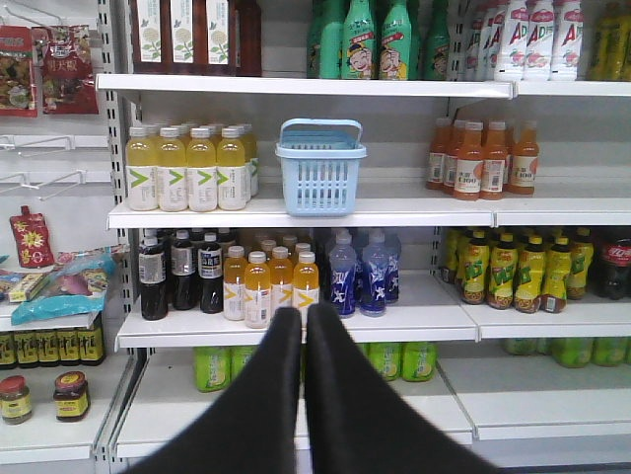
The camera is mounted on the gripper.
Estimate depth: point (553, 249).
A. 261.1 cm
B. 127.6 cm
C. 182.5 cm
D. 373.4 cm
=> B.
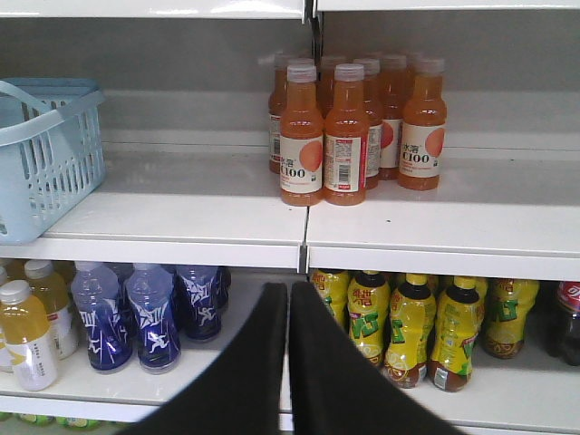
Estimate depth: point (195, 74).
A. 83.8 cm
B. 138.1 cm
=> A.
